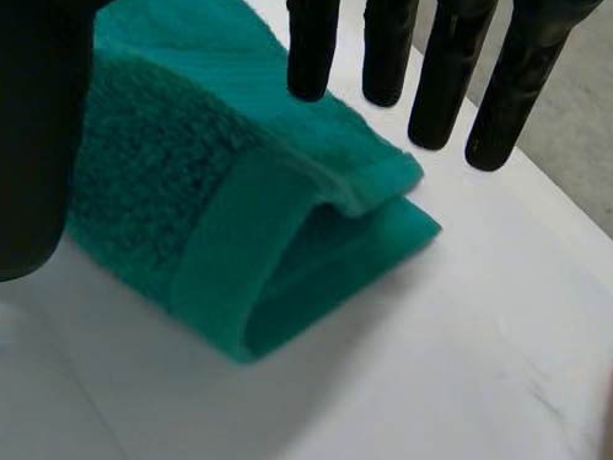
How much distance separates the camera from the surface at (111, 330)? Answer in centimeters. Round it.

Approximately 11cm.

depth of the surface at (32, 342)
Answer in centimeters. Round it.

Approximately 10cm.

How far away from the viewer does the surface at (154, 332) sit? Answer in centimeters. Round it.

Approximately 12cm.

